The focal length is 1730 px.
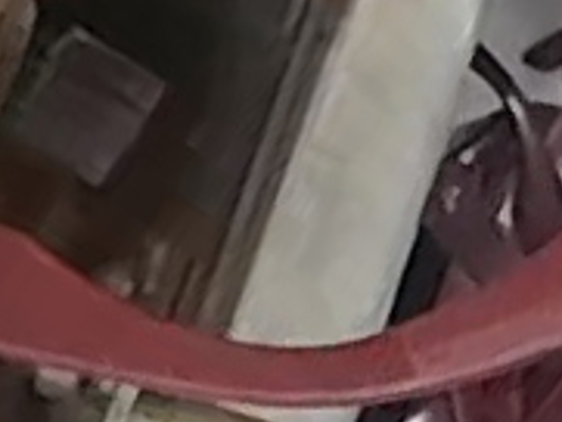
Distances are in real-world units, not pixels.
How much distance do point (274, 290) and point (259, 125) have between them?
62mm

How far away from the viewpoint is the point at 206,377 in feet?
0.707

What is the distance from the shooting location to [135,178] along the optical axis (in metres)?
0.398

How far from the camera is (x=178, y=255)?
400 mm

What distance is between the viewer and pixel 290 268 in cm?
45.9

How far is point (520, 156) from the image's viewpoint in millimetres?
674

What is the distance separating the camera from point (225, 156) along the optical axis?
16.07 inches

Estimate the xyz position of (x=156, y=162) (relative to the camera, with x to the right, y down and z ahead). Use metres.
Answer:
(-0.029, -0.011, 0.400)

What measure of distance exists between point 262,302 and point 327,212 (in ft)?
0.099

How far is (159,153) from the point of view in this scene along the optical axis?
400 mm

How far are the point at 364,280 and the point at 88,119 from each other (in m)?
0.108

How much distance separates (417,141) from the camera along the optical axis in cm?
46.9

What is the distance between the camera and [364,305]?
472 mm

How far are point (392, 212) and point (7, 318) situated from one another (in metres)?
0.257

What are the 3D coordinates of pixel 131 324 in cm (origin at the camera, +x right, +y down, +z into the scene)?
(-1.9, 1.4, 21.9)

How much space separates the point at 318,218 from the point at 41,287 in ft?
0.793

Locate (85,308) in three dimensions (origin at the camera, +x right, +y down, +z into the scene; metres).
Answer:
(-0.025, 0.013, 0.221)
